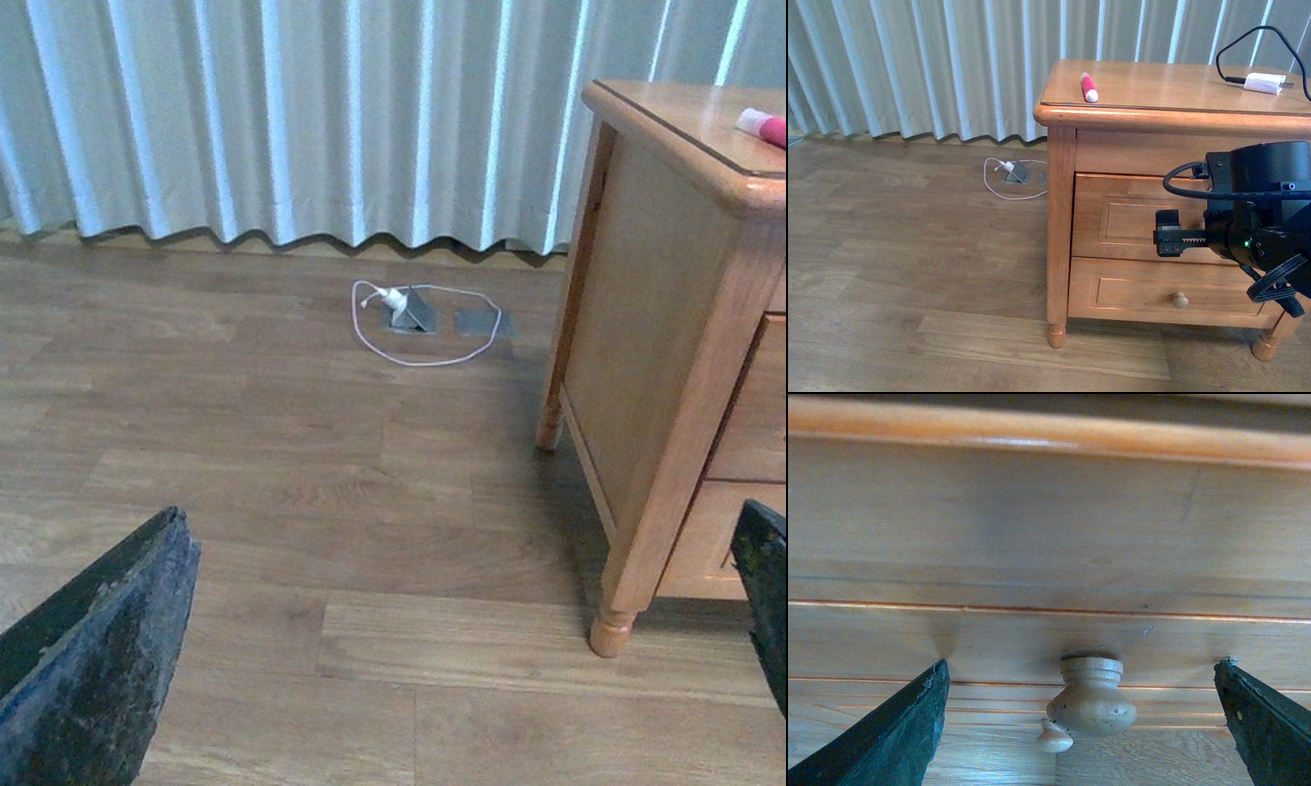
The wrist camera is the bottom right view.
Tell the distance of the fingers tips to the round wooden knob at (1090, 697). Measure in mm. My estimate: 16 mm.
